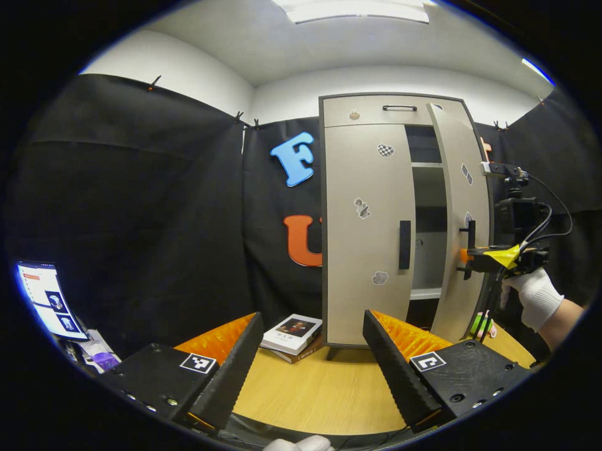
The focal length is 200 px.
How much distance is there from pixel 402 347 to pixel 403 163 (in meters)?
0.54

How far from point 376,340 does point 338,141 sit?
56.1 cm

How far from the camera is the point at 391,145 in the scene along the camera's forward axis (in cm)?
48.9

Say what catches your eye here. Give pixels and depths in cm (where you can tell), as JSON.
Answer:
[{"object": "wooden table", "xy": [318, 394]}, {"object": "beige shoe cabinet", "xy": [356, 187], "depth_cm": 51.9}, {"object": "lit screen", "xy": [50, 300]}, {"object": "black vertical handle", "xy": [404, 244], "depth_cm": 47.1}]

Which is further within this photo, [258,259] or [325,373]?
[258,259]

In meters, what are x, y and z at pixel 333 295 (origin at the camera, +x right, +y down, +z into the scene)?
(0.093, 0.236, 0.553)

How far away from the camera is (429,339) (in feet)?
0.27

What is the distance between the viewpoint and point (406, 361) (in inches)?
2.68

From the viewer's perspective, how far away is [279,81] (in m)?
1.43

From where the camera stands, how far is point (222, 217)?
0.96 metres

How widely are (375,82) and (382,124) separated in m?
1.27

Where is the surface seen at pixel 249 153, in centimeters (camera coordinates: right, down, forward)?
(-31.3, -48.3, 110.0)

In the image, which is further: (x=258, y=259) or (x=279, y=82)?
(x=279, y=82)

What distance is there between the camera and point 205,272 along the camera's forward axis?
0.85m

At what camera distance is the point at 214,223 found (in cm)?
91.1

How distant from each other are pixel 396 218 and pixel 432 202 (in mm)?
342

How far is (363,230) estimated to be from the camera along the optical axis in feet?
1.70

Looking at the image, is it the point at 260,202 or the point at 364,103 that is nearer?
the point at 364,103
